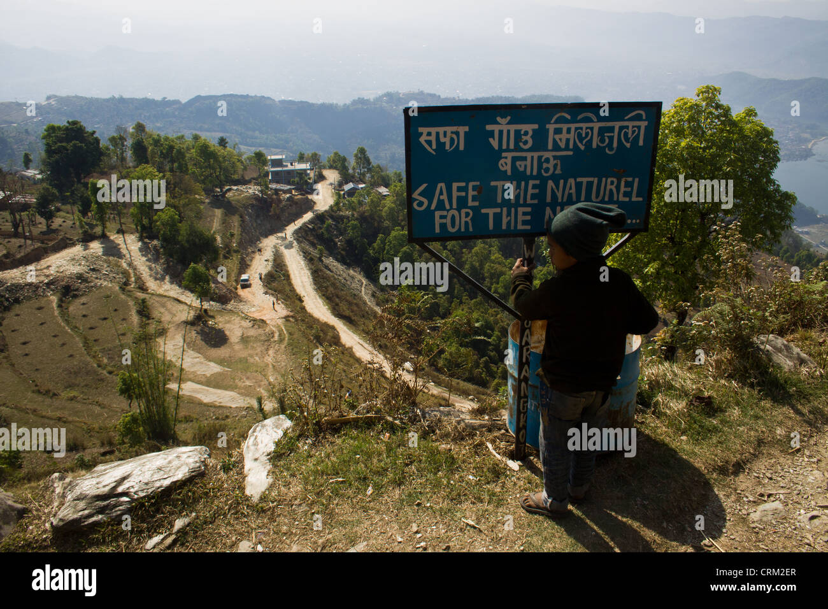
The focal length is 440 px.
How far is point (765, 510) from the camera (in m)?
3.682
